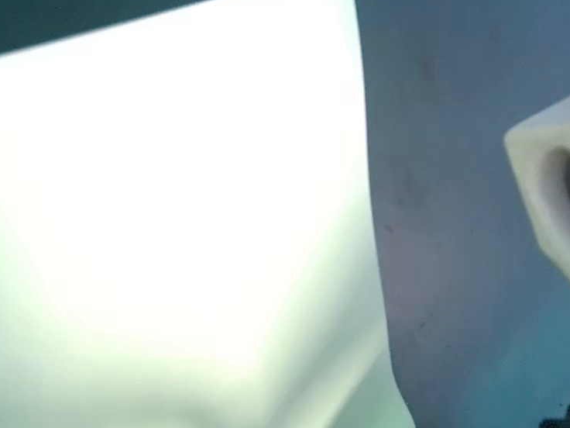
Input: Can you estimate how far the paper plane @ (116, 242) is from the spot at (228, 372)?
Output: 1.4 in
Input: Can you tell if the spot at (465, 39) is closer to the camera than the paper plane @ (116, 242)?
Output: nope
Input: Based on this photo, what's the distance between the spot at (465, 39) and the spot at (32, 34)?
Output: 4.6 in
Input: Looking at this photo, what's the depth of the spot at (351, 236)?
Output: 5.0 in
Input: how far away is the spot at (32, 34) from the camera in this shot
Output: 2.8 in
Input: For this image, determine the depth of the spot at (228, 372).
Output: 4.1 in
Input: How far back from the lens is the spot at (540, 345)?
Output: 8.5 in
